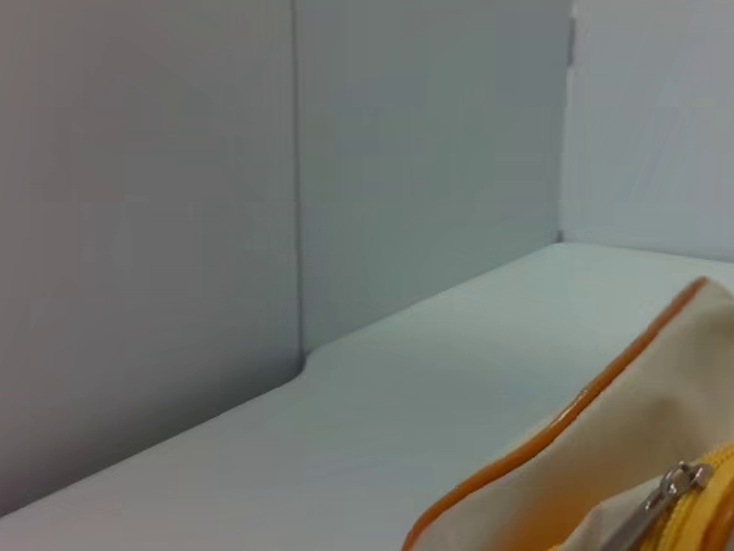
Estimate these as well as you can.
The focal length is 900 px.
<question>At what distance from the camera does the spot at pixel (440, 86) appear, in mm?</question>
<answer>I'd say 674 mm.</answer>
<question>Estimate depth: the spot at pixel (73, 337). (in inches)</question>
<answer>About 17.3 in from the camera.</answer>
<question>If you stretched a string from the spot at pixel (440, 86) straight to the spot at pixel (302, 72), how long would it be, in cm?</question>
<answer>Just about 16.0 cm.</answer>
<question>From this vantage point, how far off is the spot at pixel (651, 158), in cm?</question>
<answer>Around 83.0 cm.</answer>
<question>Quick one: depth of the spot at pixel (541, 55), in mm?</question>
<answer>It's about 805 mm away.</answer>
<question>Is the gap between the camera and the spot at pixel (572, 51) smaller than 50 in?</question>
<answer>yes</answer>
